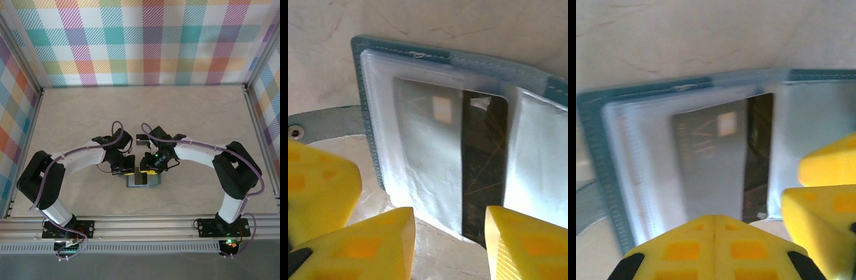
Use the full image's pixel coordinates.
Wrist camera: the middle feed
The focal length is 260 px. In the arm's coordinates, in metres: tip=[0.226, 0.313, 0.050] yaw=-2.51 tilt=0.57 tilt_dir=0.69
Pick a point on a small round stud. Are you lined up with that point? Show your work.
Small round stud: pixel (295, 132)
Where the gripper would land: (481, 178)
Offset right in the picture ≈ -0.107 m
Offset up in the picture ≈ 0.001 m
Picture right, in the arm's axes = (cos(yaw), sin(yaw)) = (cos(-2.51), sin(-2.51)) = (-0.807, -0.590)
Picture up, in the arm's axes = (-sin(yaw), cos(yaw)) = (0.590, -0.807)
Move = offset right × picture right + offset up × picture up = -0.107 × (-0.807, -0.590) + 0.001 × (0.590, -0.807) = (0.087, 0.062) m
Goal = tip + move = (0.226, 0.313) + (0.087, 0.062) = (0.313, 0.375) m
Distance to move = √(0.087² + 0.062²) = 0.107 m
Lined up (within 0.02 m)? 0.107 ≥ 0.02, so no
